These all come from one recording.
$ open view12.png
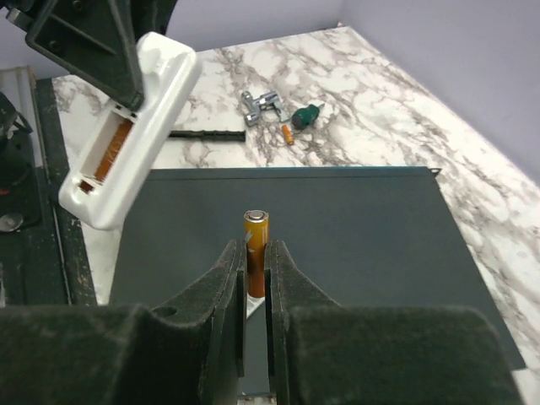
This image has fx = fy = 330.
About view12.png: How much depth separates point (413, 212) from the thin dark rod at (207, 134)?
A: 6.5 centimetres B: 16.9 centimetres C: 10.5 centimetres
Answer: C
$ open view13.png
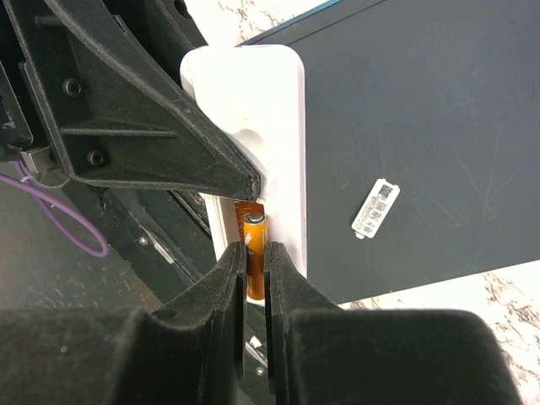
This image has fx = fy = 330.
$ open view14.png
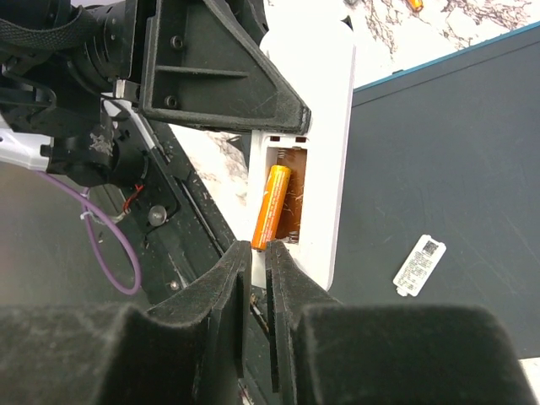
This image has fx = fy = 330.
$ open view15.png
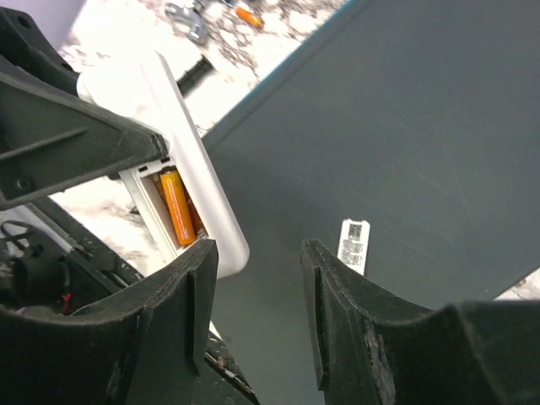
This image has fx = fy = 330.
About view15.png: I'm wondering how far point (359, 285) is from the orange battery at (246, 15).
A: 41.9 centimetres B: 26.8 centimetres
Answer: A
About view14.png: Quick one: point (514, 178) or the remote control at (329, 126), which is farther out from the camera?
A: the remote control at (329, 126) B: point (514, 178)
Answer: B
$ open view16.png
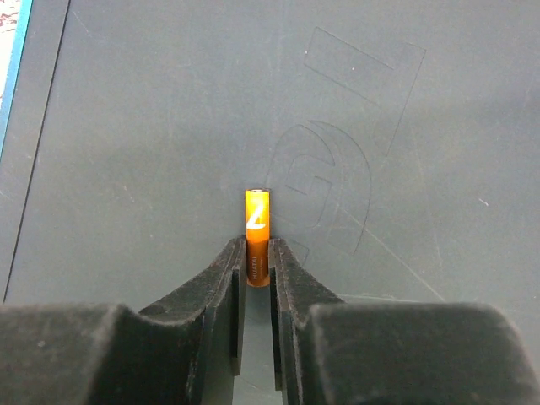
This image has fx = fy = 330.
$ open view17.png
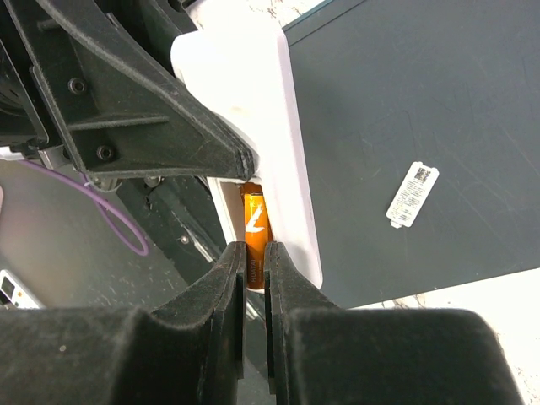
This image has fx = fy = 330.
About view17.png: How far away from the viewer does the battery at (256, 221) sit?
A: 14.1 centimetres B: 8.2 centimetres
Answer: A
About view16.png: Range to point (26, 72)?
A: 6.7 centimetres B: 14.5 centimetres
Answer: B
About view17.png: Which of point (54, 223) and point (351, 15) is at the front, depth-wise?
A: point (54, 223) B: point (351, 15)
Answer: B
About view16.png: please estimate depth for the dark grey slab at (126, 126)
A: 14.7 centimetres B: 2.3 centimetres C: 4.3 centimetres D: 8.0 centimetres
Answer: A
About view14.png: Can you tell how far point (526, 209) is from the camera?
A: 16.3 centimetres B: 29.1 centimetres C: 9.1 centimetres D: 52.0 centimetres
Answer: B
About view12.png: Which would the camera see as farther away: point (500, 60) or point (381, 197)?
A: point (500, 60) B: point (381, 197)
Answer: A
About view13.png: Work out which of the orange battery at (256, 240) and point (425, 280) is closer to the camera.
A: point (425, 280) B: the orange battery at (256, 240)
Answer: B
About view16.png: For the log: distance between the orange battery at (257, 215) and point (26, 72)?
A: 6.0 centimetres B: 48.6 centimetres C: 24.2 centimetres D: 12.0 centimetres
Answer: D
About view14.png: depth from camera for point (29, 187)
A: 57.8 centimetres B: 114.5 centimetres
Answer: A
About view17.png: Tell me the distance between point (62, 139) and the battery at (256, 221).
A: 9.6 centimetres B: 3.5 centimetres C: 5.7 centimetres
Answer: A
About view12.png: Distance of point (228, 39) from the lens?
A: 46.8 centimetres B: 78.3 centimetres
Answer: B
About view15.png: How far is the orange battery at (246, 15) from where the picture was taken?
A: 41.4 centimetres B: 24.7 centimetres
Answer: A
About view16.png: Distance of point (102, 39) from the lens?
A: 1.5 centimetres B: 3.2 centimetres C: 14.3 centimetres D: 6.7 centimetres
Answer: C
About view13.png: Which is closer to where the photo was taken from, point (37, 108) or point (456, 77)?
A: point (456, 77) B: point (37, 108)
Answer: B
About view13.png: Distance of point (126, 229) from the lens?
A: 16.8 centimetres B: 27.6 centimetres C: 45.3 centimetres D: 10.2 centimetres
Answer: C
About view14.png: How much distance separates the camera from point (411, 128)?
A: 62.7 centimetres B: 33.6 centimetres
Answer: B
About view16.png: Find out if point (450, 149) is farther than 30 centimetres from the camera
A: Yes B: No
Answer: B
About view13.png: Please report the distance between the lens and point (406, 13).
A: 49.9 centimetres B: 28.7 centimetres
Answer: B
